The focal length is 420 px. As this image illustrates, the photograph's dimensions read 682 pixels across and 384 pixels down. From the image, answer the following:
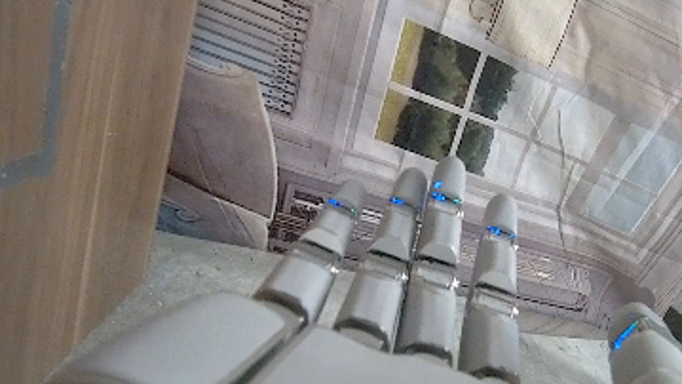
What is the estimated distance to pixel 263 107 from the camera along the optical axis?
0.664 m

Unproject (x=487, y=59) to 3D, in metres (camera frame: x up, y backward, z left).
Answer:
(0.183, -0.631, -0.221)

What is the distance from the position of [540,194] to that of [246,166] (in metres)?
0.476

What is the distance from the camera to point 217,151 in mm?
668

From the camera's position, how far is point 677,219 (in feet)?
2.053

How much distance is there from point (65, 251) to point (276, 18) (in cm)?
35.6

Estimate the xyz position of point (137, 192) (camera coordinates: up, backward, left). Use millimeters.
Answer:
(-8, -588, 228)

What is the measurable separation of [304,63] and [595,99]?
1.442 ft

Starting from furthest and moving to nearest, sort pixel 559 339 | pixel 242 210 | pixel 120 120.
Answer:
1. pixel 559 339
2. pixel 242 210
3. pixel 120 120

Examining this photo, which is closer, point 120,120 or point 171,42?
point 120,120

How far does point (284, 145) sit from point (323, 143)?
5.6 cm

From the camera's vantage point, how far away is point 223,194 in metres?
0.682

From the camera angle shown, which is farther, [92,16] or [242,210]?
[242,210]

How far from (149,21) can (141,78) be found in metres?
0.052

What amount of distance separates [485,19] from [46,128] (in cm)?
50.8

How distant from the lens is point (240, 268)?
0.721 meters

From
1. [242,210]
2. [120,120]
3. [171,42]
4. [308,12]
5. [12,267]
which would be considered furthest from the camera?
[242,210]

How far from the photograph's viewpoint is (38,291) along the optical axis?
444 millimetres

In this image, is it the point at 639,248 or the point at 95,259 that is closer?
the point at 95,259

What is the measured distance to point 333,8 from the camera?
2.068 ft

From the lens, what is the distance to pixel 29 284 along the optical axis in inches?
16.89

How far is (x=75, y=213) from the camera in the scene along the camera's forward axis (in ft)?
1.538

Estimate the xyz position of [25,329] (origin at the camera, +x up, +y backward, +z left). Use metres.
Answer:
(-0.116, -0.440, 0.263)
